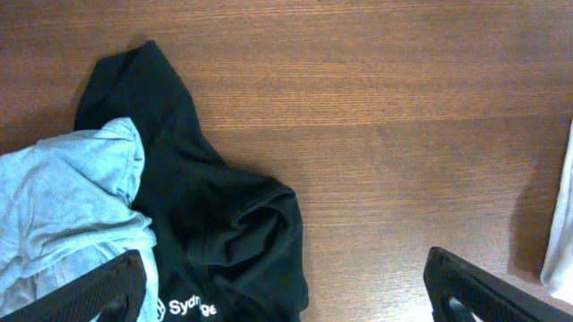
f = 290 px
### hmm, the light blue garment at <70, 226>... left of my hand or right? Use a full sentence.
The lateral correction needed for the light blue garment at <70, 226> is to the left.

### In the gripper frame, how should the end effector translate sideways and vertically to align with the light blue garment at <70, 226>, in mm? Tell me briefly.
Shift 178 mm left and 81 mm down.

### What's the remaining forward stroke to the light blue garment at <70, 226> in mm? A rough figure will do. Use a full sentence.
The remaining forward travel before the fingers are even with the light blue garment at <70, 226> is 118 mm.

